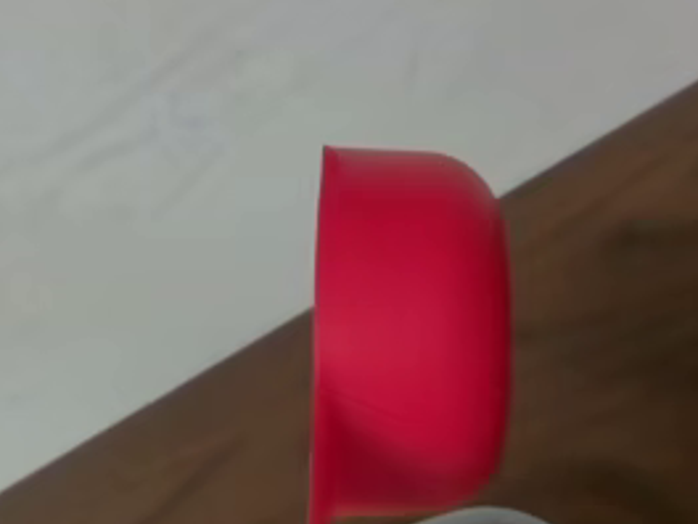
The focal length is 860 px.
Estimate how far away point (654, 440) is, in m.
0.326
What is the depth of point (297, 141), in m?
0.427
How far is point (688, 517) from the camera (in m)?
0.300
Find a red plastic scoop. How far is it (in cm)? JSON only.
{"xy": [411, 255], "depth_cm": 9.7}
